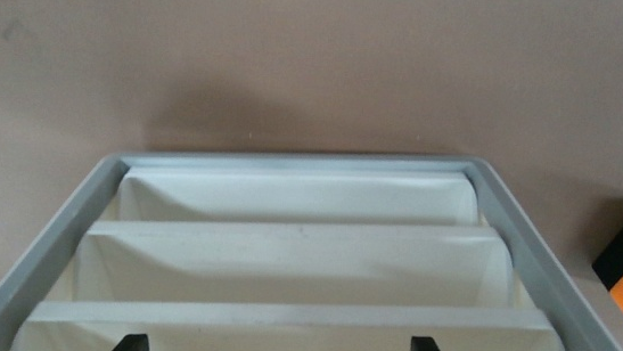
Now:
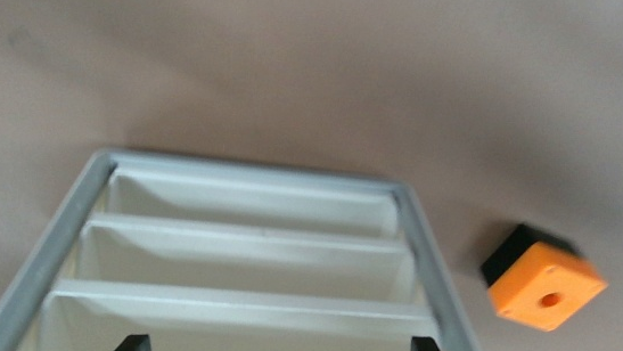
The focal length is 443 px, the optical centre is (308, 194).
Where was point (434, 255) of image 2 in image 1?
[535, 241]
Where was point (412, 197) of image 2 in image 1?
[493, 173]
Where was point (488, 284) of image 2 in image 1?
[607, 284]
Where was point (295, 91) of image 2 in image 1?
[328, 54]
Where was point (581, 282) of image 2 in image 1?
out of view
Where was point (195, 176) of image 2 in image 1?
[219, 172]
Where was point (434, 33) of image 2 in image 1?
out of view
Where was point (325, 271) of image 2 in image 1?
[386, 275]
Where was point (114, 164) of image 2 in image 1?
[126, 168]
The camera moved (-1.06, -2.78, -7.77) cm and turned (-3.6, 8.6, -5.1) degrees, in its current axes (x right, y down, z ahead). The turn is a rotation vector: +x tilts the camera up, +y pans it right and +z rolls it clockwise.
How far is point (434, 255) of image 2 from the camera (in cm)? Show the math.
In image 1: (535, 241)
Lens distortion: small
Corrected for the turn = (535, 241) rotated by (3.6, -8.6, 5.1) degrees = (452, 227)
Parallax in y = 227 − 255 = -28 px
Pixels from centre = 227 − 194 = 33 px
Depth = (focal length × move down − pixels from centre × move ahead) / parallax = (443 × (-2.78) − 33 × (-7.77)) / (-28) = (-1231.54 − (-256.41)) / (-28) = -975.13 / (-28) = 34.8 cm
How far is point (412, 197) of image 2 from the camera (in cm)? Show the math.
In image 1: (493, 173)
Lens distortion: small
Corrected for the turn = (493, 173) rotated by (3.6, -8.6, 5.1) degrees = (422, 160)
Parallax in y = 160 − 197 = -37 px
Pixels from centre = 160 − 194 = -34 px
Depth = (focal length × move down − pixels from centre × move ahead) / parallax = (443 × (-2.78) − (-34) × (-7.77)) / (-37) = (-1231.54 − 264.18) / (-37) = -1495.72 / (-37) = 40.4 cm
